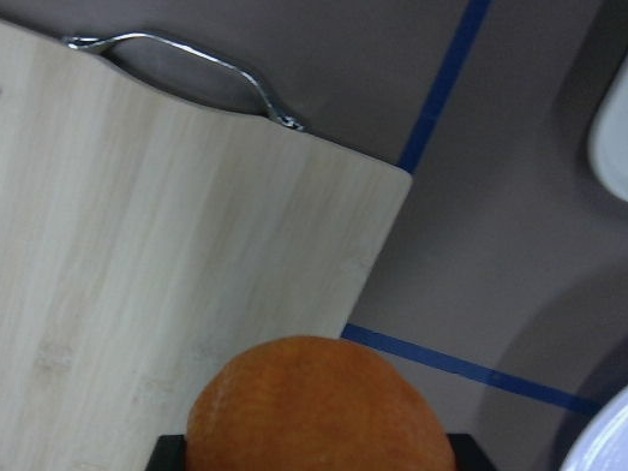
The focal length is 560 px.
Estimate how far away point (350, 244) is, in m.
0.285
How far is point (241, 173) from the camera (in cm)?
27.2
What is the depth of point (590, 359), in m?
0.319
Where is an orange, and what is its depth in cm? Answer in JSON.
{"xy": [316, 451], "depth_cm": 12.9}
